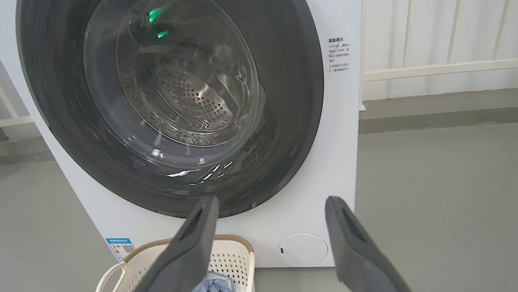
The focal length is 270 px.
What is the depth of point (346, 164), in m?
0.462
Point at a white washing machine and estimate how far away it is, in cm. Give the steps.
Position in the image: (183, 61)
Edges: (30, 114), (357, 114)
Span in the image = 357 - 30 = 327 px
Actual span ≈ 56.8 cm
Depth = focal length × actual span / span in the image = 270 × 56.8 / 327 = 46.9 cm
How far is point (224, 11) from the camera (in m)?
0.356
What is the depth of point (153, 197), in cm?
50.7
